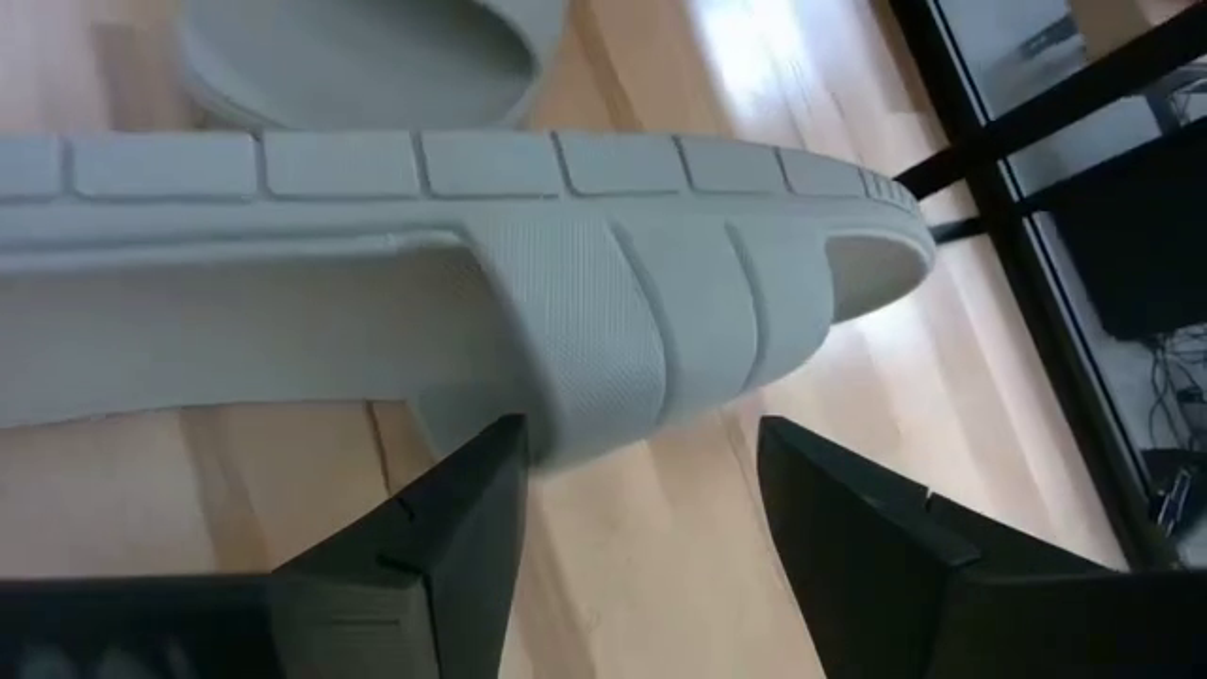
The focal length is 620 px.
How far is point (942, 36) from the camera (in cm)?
37.2
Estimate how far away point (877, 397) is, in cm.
28.8
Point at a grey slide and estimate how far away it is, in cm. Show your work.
Position in the image: (295, 65)
Edges: (180, 65), (547, 65)
Apparent size = 547 - 180 = 367 px
Physical size ~ 10.6 cm
Distance from the camera = focal length * physical size / apparent size = 620 * 10.6 / 367 = 17.9 cm
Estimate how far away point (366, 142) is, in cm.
11.1
